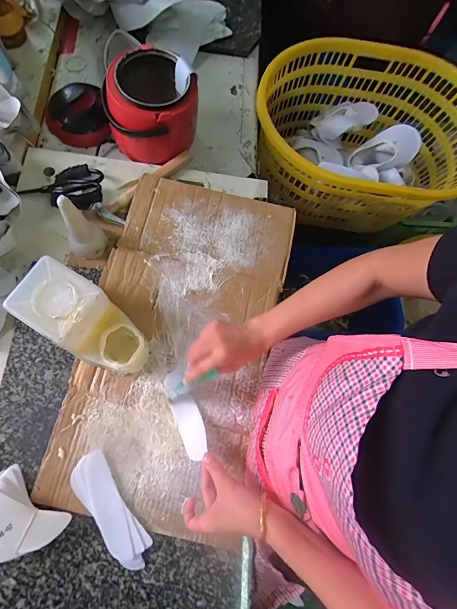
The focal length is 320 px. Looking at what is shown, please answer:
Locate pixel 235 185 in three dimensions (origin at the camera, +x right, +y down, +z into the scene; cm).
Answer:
(0.8, -27.0, 73.0)

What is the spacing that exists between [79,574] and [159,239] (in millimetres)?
564

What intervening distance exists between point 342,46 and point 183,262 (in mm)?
805

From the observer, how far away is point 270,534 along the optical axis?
15.74 inches

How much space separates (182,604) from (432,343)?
521 millimetres

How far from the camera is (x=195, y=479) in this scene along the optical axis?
20.74 inches

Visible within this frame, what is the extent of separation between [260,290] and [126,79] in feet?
1.826

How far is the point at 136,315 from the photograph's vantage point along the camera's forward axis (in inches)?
22.82

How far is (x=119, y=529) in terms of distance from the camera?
1.576 feet

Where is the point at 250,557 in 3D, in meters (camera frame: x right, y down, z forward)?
(0.029, 0.395, 0.520)

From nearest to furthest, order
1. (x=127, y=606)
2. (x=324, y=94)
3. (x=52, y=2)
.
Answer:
(x=127, y=606) → (x=52, y=2) → (x=324, y=94)

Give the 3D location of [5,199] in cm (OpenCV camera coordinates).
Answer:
(-44.2, -20.8, 58.5)

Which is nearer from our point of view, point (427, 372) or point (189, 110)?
point (427, 372)

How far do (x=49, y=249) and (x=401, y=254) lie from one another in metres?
0.604

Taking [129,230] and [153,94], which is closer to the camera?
[129,230]

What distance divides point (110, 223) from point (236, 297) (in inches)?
11.75

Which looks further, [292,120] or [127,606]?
[292,120]

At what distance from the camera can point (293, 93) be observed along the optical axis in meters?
1.021

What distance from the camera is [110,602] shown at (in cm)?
46.5

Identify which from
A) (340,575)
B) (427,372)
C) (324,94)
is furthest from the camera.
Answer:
(324,94)

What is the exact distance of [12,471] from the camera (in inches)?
18.65

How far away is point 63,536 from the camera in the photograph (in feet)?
1.555

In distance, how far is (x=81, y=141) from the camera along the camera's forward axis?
718 millimetres
